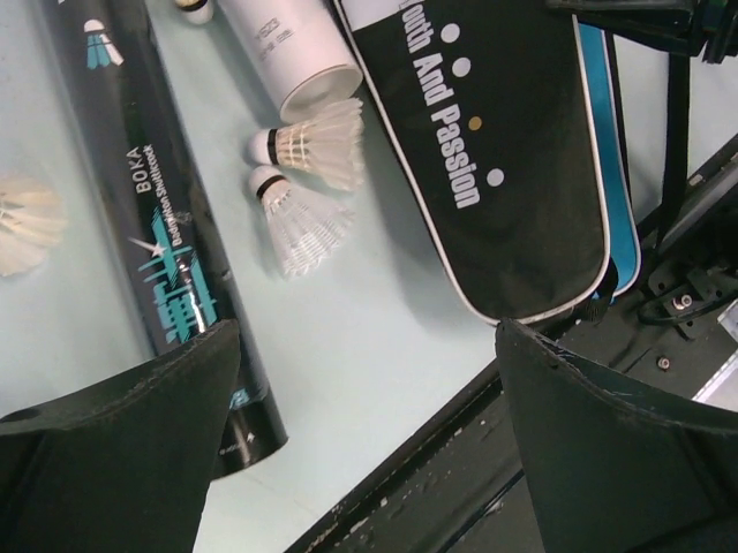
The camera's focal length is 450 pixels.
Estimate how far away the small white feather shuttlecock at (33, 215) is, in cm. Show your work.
Real size ≈ 6.4 cm
Opposite edges: (33, 179), (33, 267)
Size in the image = 267 − 179 = 88 px
Depth = focal length × real size ÷ size in the image = 450 × 6.4 ÷ 88 = 32.7 cm
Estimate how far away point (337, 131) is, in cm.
31.4
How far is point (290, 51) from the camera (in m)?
0.301
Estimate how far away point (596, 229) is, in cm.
27.5
